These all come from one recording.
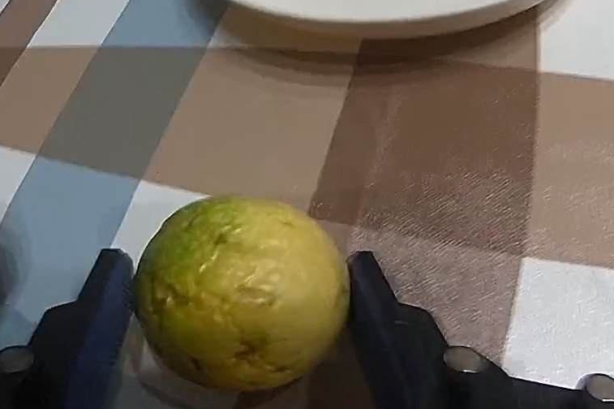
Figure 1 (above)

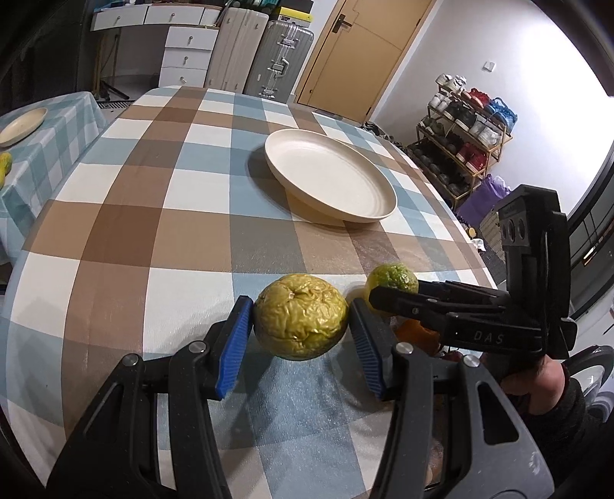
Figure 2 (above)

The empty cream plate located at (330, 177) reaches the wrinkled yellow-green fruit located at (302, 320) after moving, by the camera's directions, 0.04 m left, 0.13 m down and 0.23 m back.
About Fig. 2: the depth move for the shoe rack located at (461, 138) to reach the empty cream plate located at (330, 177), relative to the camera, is closer
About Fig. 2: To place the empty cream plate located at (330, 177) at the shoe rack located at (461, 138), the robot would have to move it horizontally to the right in the image.
